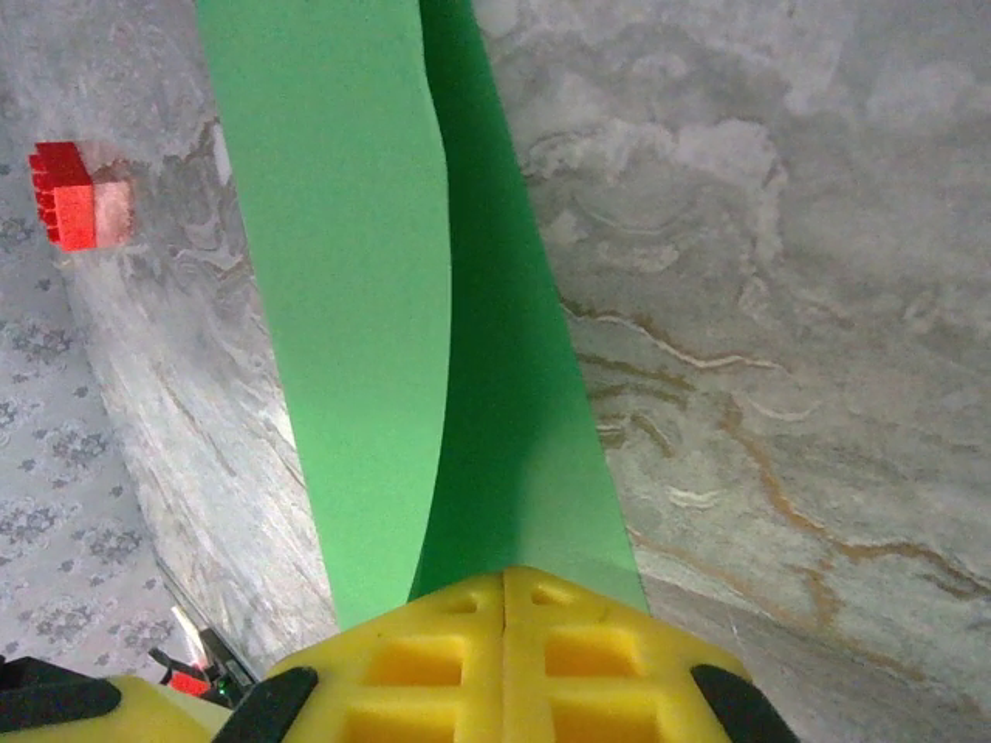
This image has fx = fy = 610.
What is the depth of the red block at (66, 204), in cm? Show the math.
Physical size: about 6.4 cm
Opposite edges: (56, 143), (74, 250)
Size in pixels = sqrt((74 - 56)^2 + (250 - 143)^2) = 109 px
Distance = focal length * physical size / size in pixels = 610 * 6.4 / 109 = 35.8 cm
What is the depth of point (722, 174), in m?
0.073
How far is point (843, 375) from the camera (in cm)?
6.9
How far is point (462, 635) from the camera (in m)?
0.071
